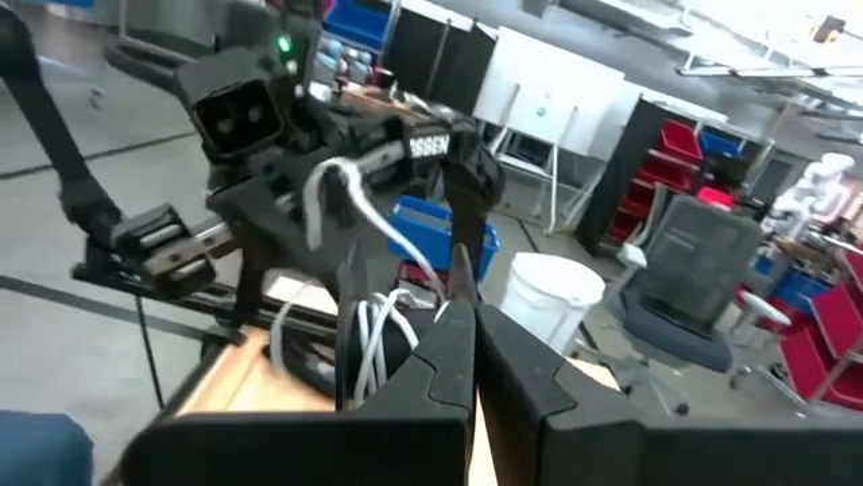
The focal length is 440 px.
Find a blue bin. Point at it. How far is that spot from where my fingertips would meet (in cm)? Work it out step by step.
Where the fingertips would meet: at (475, 319), depth ≈ 10.9 cm
Blue bin: at (718, 146), depth ≈ 436.5 cm
Forward = object depth − fingertip depth = 436.5 − 10.9 = 425.6 cm
Right of the fingertips ≈ 285.4 cm
Down from the fingertips ≈ -101.2 cm
Distance = √(forward² + right² + down²) = √(425.6² + 285.4² + (-101.2)²) = 522.3 cm
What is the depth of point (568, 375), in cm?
6.8
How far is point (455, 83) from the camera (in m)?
3.918
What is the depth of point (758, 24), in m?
4.071
